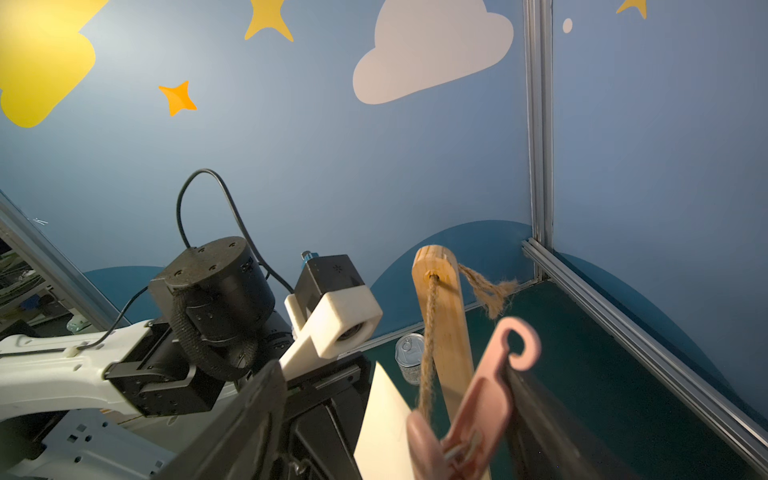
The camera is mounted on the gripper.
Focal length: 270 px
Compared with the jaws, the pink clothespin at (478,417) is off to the right.
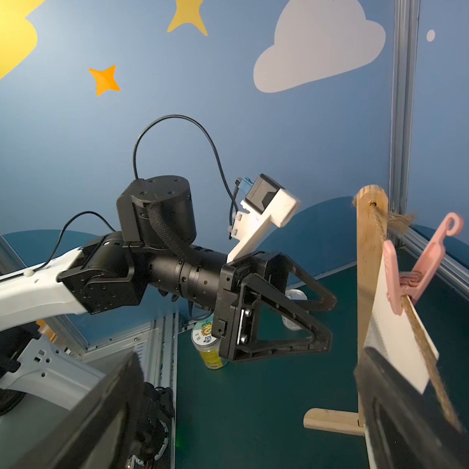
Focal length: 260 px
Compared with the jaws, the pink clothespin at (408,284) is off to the right.
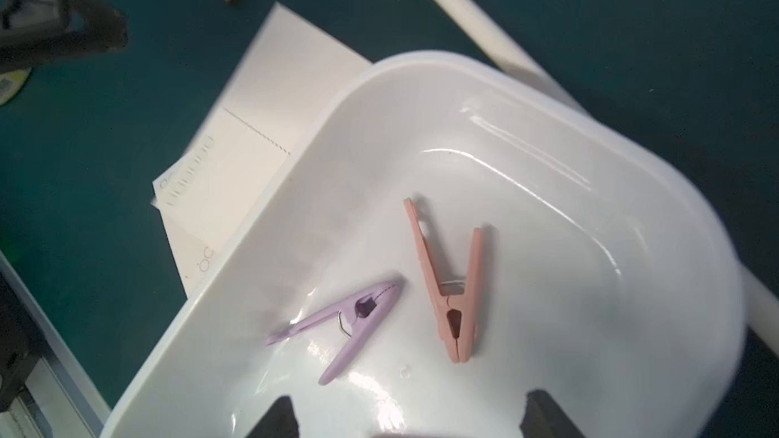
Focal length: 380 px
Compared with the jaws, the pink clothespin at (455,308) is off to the right.
